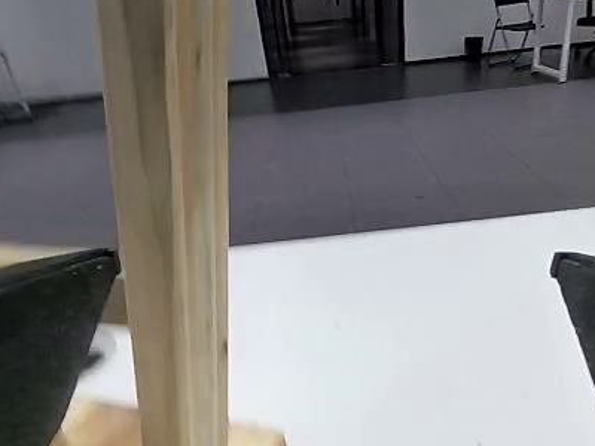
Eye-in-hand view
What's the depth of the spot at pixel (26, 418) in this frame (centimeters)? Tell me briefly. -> I'd say 7.6 centimetres.
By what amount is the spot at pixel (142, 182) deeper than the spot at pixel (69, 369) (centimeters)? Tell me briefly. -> By about 4.0 centimetres.
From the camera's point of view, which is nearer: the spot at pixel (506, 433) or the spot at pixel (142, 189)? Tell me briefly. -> The spot at pixel (142, 189) is closer to the camera.
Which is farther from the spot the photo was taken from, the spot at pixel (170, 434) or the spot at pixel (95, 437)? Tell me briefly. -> The spot at pixel (95, 437) is deeper.
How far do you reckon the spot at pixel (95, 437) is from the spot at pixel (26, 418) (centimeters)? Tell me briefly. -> That's roughly 19.9 centimetres.
